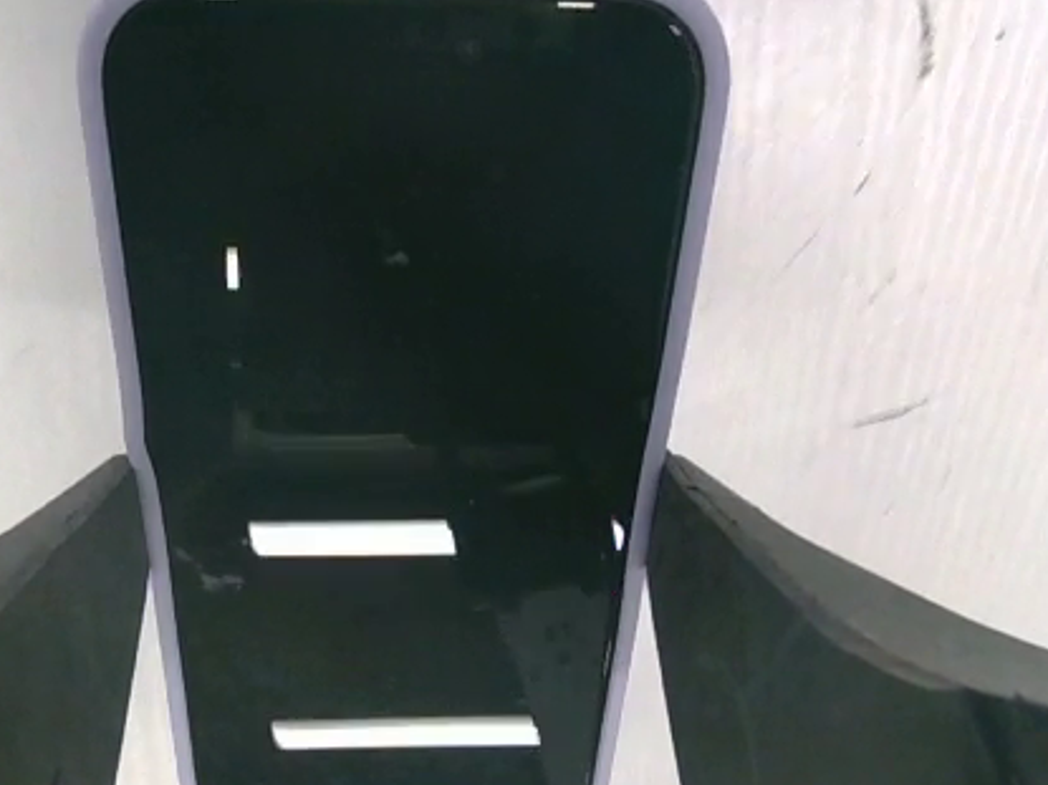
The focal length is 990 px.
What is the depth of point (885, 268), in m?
0.176
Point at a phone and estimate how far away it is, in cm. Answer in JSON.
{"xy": [400, 182], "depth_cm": 12.1}
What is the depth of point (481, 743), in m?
0.166
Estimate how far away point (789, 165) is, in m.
0.169
